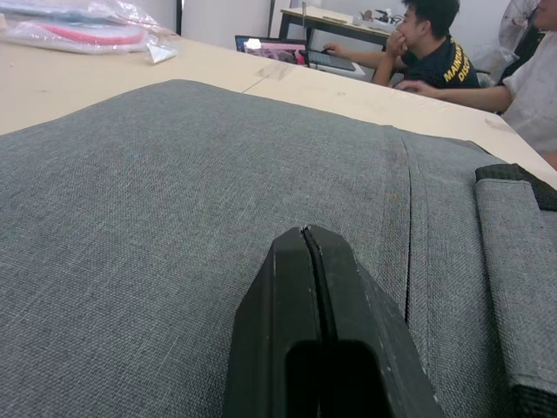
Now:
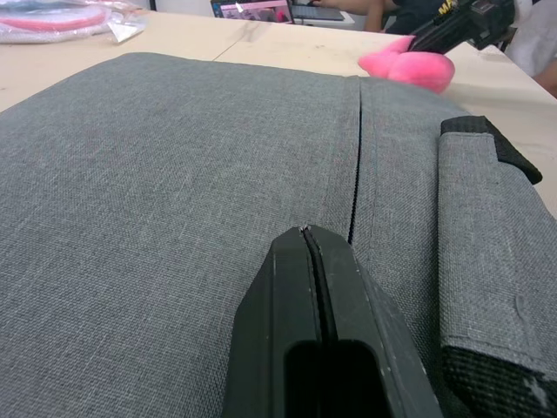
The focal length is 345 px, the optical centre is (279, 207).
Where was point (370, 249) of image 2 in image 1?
[429, 276]
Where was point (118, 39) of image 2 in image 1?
[154, 60]
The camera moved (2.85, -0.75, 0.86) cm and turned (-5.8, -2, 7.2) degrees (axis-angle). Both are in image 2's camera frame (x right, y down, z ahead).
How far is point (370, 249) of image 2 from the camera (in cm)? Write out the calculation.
In image 1: (429, 276)
Lens distortion: small
Without the rotation = (429, 276) rotated by (5.8, 2, -7.2) degrees = (447, 221)
Shift in x = 447 − 370 = 77 px
Pixels from centre = 447 − 279 = 168 px
Depth = (focal length × move right − pixels from centre × move ahead) ÷ shift = (345 × 2.85 − 168 × 0.86) ÷ 77 = (983.25 − 144.48) ÷ 77 = 838.77 ÷ 77 = 10.9 cm
